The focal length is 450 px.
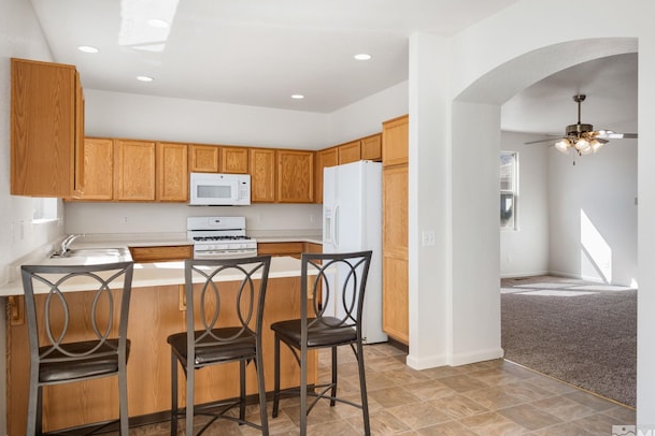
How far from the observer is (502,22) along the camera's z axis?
3.31 metres

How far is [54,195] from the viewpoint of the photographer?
2651 millimetres

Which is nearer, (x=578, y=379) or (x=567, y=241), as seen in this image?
(x=578, y=379)

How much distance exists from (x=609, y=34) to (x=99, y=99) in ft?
17.5

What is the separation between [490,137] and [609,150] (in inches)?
198

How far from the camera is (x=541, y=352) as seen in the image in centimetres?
408

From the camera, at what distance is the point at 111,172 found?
5319 mm

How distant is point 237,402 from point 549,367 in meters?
2.51

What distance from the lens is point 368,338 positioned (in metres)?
4.45

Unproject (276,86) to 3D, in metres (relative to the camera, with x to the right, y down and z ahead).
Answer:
(-0.59, -1.54, 5.30)

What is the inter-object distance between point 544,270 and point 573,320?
3790mm

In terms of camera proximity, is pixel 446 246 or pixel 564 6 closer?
pixel 564 6

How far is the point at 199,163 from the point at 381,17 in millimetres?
3185

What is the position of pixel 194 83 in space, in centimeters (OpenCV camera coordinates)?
(-152, -154, 520)

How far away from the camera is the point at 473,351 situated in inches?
153

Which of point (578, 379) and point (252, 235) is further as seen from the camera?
point (252, 235)

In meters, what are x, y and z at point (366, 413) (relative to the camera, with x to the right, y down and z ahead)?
(0.22, 1.11, 2.58)

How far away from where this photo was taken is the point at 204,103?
19.9ft

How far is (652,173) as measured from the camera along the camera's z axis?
2.32 m

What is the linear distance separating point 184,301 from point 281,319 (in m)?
0.68

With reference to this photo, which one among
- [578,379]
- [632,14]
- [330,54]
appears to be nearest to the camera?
[632,14]

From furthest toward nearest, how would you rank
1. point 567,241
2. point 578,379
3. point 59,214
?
point 567,241, point 59,214, point 578,379

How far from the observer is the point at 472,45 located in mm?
3606
